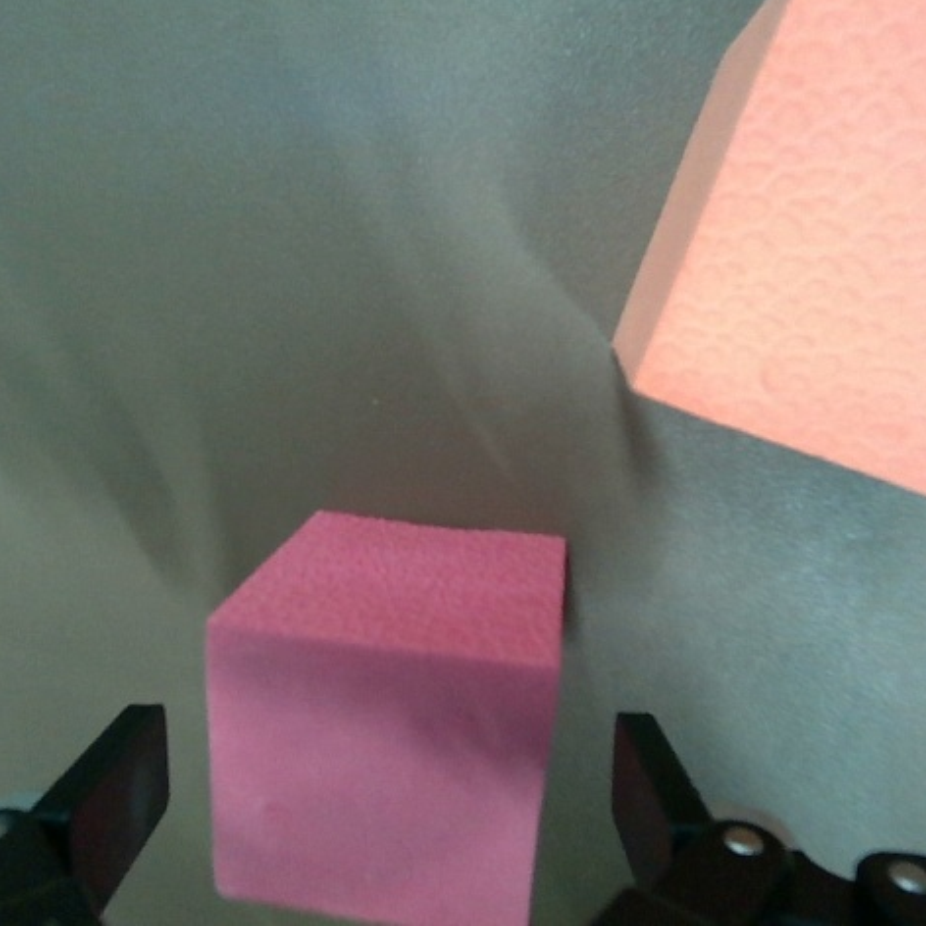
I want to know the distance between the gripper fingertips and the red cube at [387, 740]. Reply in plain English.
From the end effector fingertips to the red cube at [387, 740] it is 3.8 centimetres.

